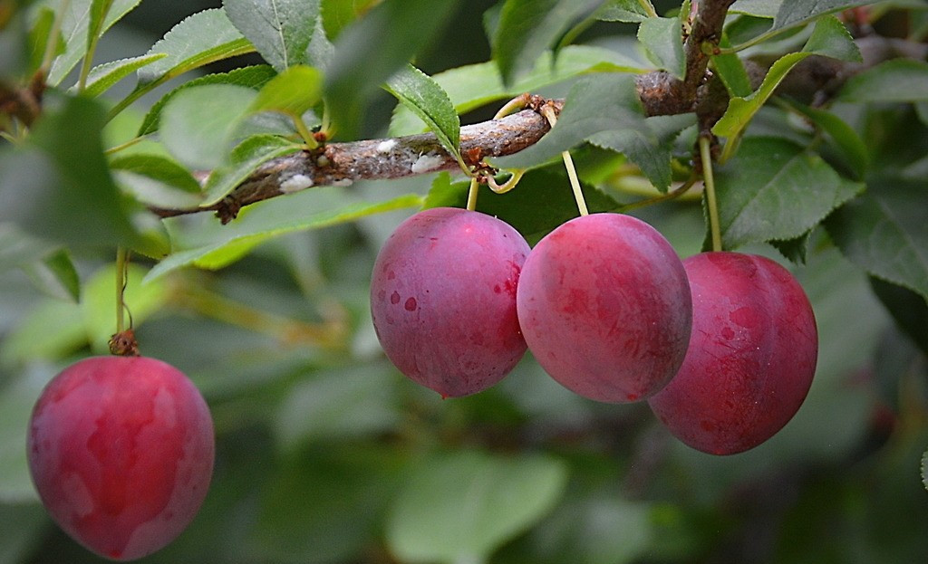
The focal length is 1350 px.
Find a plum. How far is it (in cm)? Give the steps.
Location: (740, 354)
Endpoints: (717, 453), (763, 258)
Span in the image = sqrt((763 - 717)**2 + (453 - 258)**2) = 200 px
Physical span ~ 3.6 cm
Depth = focal length * physical span / span in the image = 1350 * 3.6 / 200 = 24.3 cm
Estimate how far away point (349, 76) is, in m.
0.191
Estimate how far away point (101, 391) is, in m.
0.253
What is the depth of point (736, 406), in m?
0.239
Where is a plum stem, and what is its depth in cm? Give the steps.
Location: (710, 192)
Endpoints: (702, 136), (718, 251)
Span in the image = sqrt((718 - 702)**2 + (251 - 136)**2) = 116 px
Physical span ~ 2.3 cm
Depth = focal length * physical span / span in the image = 1350 * 2.3 / 116 = 26.8 cm
